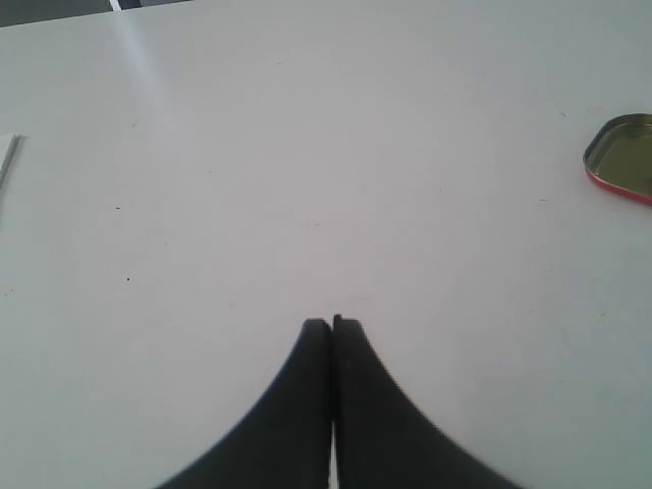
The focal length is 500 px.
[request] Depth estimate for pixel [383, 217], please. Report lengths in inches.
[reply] 12.9 in
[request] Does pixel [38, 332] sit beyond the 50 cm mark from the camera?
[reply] no
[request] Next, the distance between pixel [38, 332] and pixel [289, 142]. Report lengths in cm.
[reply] 22.1 cm
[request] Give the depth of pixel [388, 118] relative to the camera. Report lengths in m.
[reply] 0.412 m
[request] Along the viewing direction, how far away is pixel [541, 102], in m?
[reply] 0.394 m
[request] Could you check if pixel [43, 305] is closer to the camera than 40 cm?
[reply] yes
